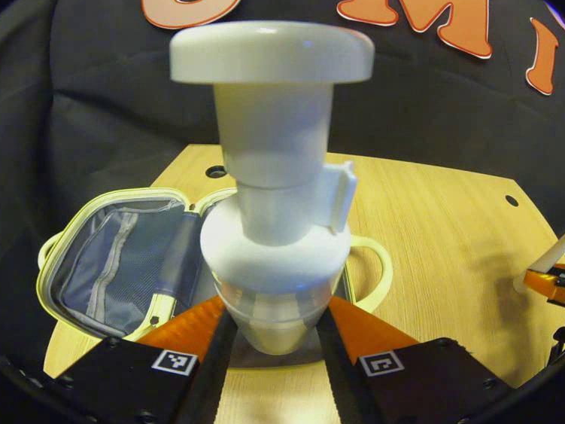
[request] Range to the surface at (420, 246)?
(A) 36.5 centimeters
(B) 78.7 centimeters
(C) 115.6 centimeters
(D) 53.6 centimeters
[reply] A
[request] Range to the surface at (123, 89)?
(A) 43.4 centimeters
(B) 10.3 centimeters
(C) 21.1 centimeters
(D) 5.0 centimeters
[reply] A
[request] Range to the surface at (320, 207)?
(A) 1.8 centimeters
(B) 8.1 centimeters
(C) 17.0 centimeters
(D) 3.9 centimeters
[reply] B
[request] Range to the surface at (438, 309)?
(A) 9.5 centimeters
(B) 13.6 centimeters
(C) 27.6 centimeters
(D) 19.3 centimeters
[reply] C
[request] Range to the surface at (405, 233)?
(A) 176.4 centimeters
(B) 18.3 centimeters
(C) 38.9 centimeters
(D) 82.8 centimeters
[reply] C
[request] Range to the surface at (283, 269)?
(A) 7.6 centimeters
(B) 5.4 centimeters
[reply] A
